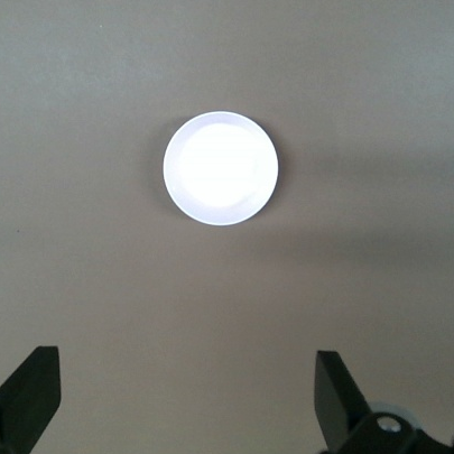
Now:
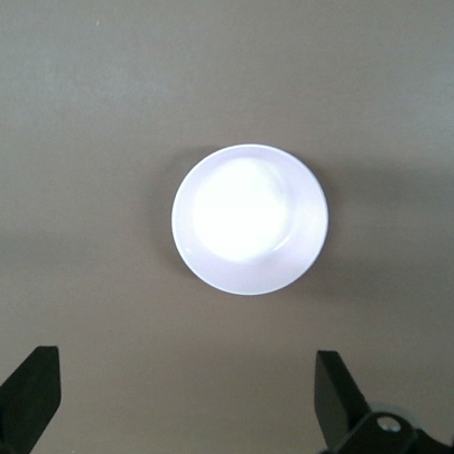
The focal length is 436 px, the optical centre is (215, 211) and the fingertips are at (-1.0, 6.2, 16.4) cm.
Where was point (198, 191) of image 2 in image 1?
[182, 153]
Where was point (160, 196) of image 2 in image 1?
[152, 160]
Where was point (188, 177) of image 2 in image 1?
[172, 142]
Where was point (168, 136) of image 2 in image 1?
[157, 111]
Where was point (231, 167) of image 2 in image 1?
[207, 131]
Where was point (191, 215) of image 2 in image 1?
[179, 175]
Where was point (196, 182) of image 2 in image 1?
[179, 146]
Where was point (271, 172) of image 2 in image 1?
[239, 135]
